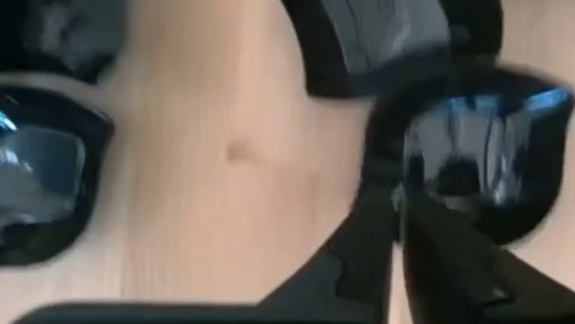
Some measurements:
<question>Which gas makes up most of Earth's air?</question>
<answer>Nitrogen</answer>
<question>How far is the wavy dish near [482, 154] to the spot at [105, 137]? Report lengths in centimetres. A rough figure will do. Don't use digits.</question>
<answer>Eighteen centimetres</answer>
<question>How far from the camera would you say the spot at [267, 291] is? Report lengths in centimetres. A rough figure will do. Don't use digits.</question>
<answer>Twenty-five centimetres</answer>
<question>Is the wavy dish near [482, 154] or the spot at [68, 201] the nearer one?</question>
<answer>The wavy dish near [482, 154]</answer>
<question>what depth is the spot at [28, 13] at
Report lengths in centimetres. A rough figure will do. Don't use digits.</question>
<answer>Twenty-five centimetres</answer>
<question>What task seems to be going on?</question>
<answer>The gripper seems to be picking up or arranging shiny black dishes.</answer>
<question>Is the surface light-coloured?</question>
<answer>Yes, it is a pale wood colour.</answer>
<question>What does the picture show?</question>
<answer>Several glossy black dishes sit on a light wooden surface, with dark gripper fingers at the bottom of the view.</answer>
